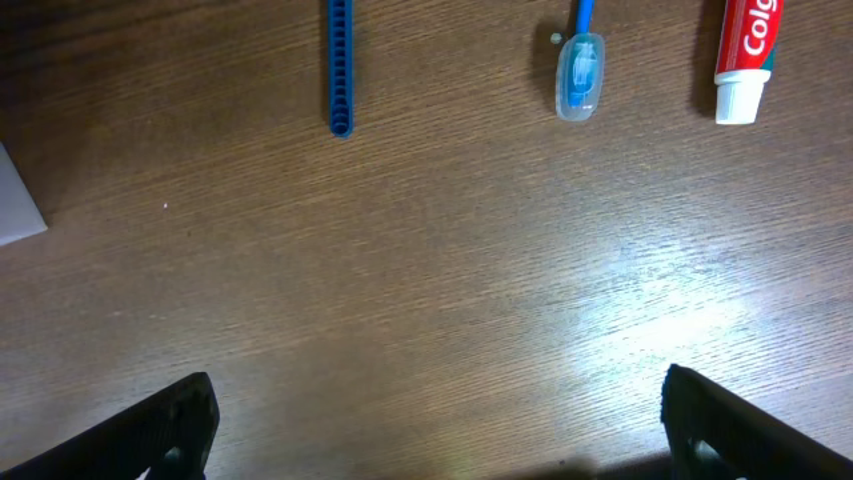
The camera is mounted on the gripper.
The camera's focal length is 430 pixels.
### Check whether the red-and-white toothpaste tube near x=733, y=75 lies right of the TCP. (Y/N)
Y

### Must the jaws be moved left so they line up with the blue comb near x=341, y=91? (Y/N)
Y

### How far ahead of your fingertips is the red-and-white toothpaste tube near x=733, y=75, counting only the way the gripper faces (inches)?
5.8

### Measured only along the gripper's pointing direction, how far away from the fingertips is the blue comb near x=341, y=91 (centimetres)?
15.4

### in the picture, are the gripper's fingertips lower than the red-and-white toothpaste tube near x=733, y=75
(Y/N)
Y

